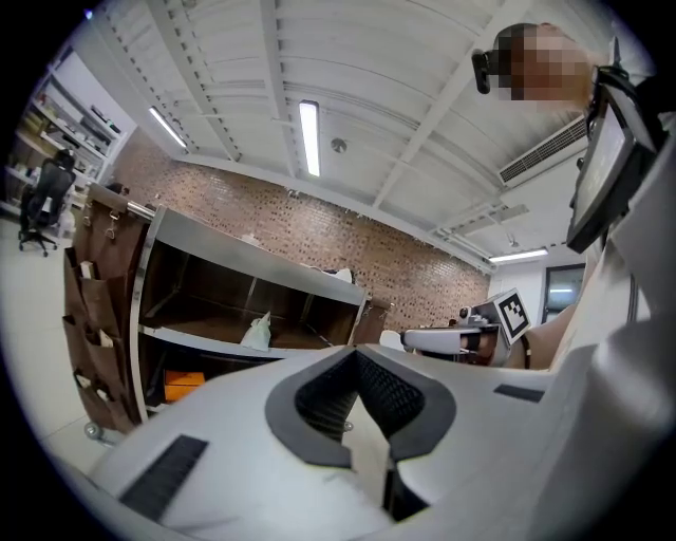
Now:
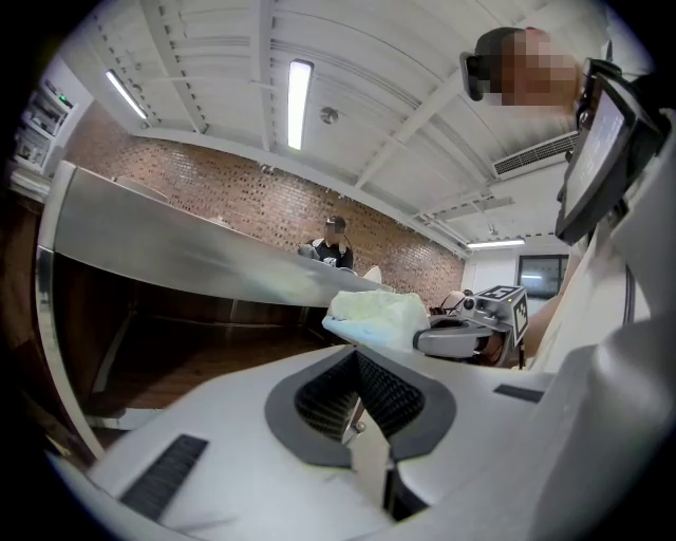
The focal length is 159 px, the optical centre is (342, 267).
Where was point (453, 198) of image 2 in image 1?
[467, 211]
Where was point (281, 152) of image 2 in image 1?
[305, 178]
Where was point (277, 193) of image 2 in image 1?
[302, 215]
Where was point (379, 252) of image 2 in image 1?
[397, 267]
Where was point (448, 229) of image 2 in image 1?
[468, 244]
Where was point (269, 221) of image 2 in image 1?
[295, 239]
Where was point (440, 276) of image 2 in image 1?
[463, 292]
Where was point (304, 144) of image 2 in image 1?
[322, 170]
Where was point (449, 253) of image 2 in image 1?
[472, 268]
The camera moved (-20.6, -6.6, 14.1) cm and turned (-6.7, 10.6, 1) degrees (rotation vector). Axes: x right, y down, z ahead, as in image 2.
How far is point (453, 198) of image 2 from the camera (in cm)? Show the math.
Same point in image 1: (467, 211)
Lens distortion: too large to triangulate
Depth ≈ 208.0 cm
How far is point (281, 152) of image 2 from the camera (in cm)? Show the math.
Same point in image 1: (305, 178)
Lens distortion: too large to triangulate
Depth ≈ 221.6 cm
